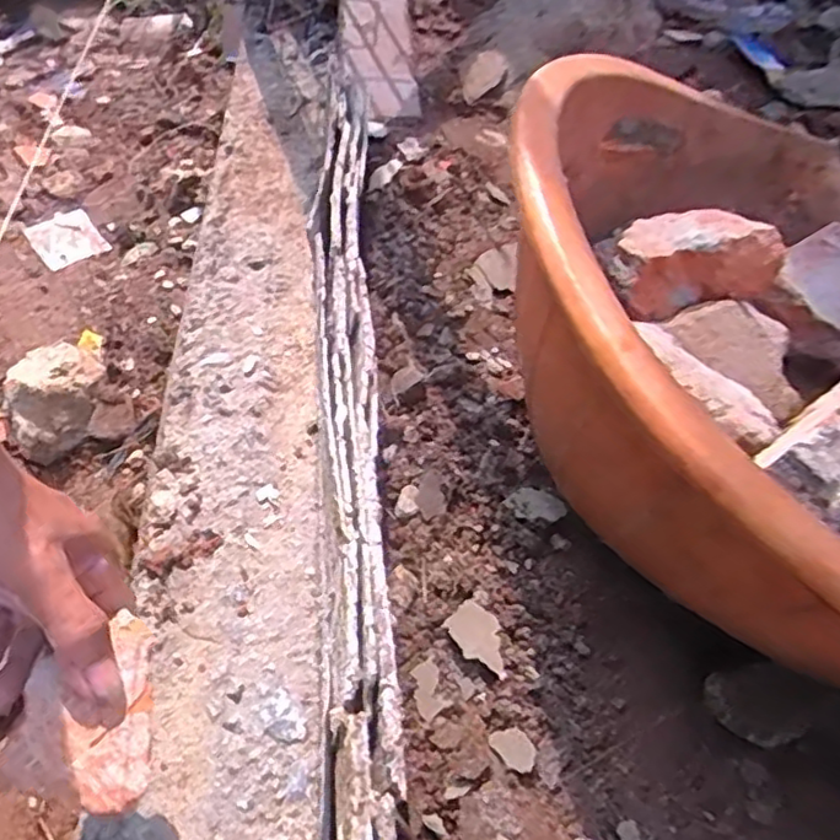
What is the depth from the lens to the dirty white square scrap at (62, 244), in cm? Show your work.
Edge pixels: (36, 254), (95, 226)
Real size across the line of sight: about 7.8 cm
Size in the image = sqrt((95 - 36)^2 + (254 - 226)^2) = 65 px
Focal length: about 740 px
Distance = focal length * real size / size in the image = 740 * 7.8 / 65 = 88.8 cm
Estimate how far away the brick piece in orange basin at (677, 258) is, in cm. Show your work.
Edge pixels: (607, 278), (782, 238)
Real size across the line of sight: about 10.9 cm
Size in the image = sqrt((782 - 607)^2 + (278 - 238)^2) = 180 px
Distance = focal length * real size / size in the image = 740 * 10.9 / 180 = 44.8 cm
